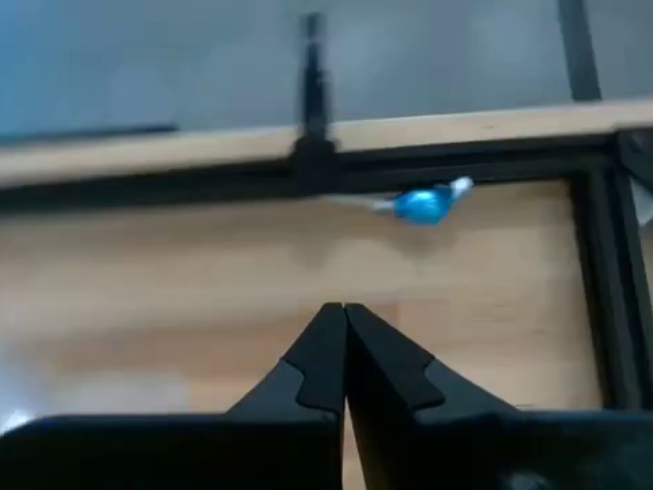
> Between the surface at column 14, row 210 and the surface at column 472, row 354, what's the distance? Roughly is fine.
27 centimeters
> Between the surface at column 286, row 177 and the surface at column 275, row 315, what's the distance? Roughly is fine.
8 centimeters
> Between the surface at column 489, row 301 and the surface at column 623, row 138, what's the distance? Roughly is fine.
11 centimeters
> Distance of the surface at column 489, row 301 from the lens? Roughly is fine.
25 centimeters
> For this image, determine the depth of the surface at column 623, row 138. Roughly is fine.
24 centimeters
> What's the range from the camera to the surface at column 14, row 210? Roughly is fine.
24 centimeters
